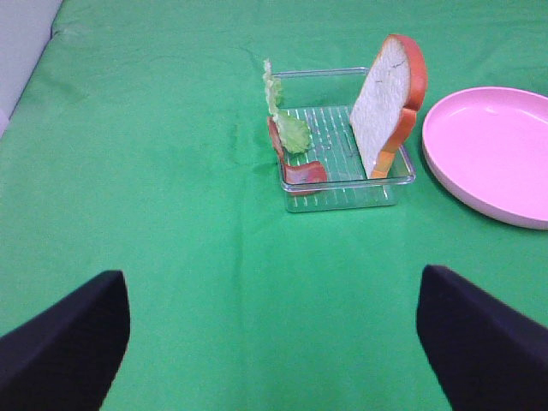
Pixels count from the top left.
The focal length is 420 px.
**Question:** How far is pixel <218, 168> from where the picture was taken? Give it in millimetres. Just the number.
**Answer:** 487

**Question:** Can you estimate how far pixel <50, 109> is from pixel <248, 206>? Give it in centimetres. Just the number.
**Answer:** 30.6

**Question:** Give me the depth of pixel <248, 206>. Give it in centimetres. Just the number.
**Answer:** 45.0

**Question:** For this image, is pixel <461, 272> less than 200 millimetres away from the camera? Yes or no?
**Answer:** No

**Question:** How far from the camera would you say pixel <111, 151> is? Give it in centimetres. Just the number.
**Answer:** 50.3

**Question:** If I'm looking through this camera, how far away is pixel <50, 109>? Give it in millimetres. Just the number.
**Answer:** 552

